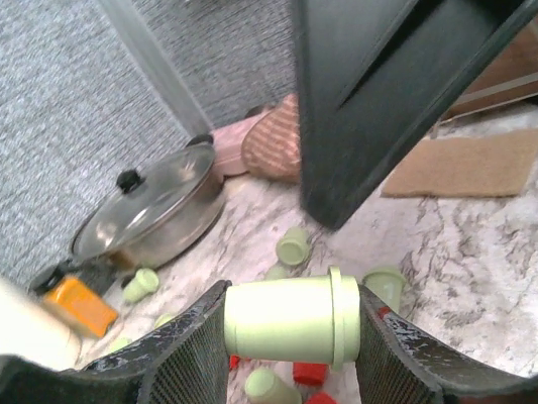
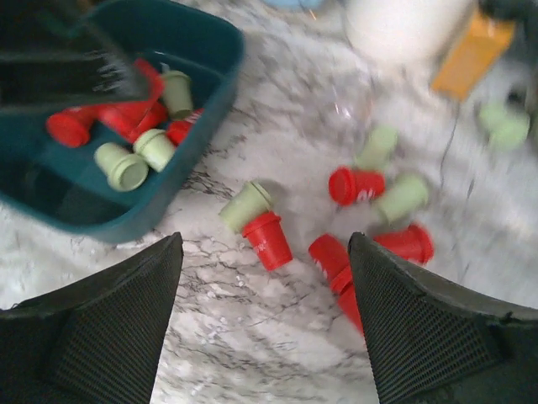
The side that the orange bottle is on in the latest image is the right.
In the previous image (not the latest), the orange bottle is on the left.
